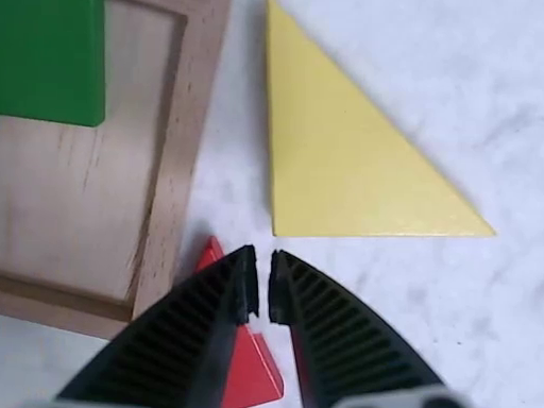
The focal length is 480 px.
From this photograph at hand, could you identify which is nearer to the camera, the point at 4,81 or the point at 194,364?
the point at 194,364

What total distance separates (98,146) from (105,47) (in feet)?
0.097

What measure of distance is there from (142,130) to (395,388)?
10.2 centimetres

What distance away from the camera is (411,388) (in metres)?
0.083

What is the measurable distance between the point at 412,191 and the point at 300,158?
0.035 meters

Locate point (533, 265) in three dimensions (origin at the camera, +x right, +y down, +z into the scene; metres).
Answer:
(0.088, 0.021, 0.159)

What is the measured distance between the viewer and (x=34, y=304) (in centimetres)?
16.6

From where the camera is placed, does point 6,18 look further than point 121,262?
No

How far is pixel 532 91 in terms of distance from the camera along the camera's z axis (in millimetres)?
138

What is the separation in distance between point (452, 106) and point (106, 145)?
0.105 metres

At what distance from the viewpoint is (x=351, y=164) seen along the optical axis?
140 mm

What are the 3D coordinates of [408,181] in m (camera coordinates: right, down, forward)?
(0.040, -0.007, 0.141)

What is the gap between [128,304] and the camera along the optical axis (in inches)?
6.70

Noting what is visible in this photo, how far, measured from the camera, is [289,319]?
115 millimetres

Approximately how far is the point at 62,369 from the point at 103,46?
0.405 ft

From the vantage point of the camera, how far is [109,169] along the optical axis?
0.151m

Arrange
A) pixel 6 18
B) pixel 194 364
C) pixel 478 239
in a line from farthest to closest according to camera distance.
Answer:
1. pixel 478 239
2. pixel 6 18
3. pixel 194 364

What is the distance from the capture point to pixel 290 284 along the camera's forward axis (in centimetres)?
11.6

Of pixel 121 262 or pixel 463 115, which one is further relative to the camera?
pixel 121 262

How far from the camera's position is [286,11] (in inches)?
5.25

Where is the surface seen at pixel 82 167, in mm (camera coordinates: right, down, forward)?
(-59, -11, 152)

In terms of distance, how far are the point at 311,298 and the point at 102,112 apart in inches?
3.25

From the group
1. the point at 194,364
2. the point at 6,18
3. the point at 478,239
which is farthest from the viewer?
the point at 478,239
